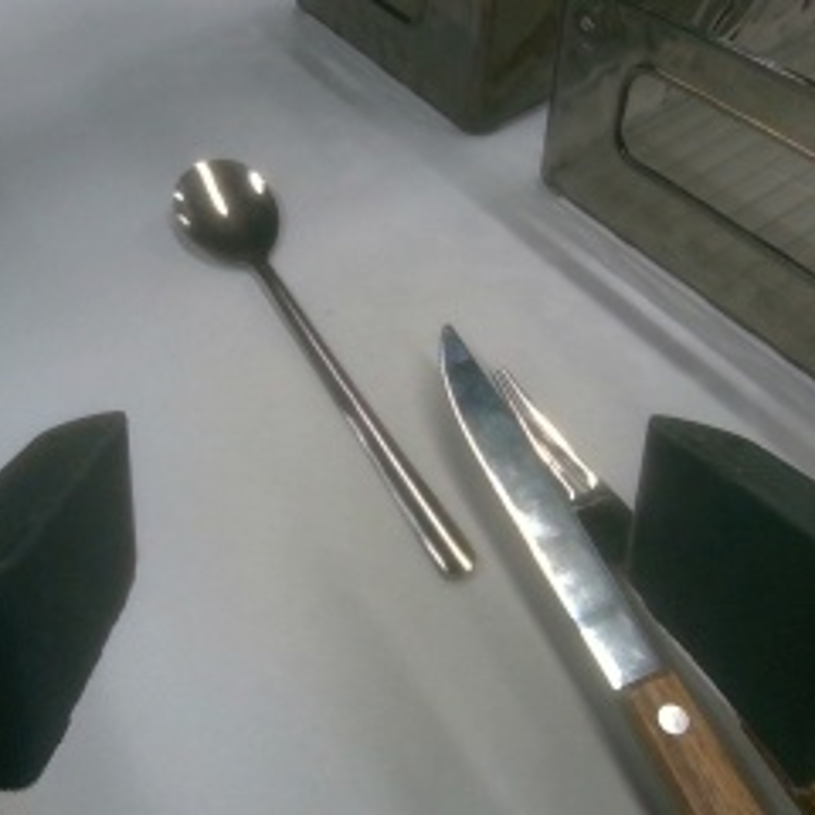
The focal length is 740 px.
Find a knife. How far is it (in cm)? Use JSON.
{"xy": [684, 745], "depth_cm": 14.8}
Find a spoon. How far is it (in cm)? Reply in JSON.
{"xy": [229, 215], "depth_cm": 27.0}
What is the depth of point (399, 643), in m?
0.18
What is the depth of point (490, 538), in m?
0.20
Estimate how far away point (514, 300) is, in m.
0.24
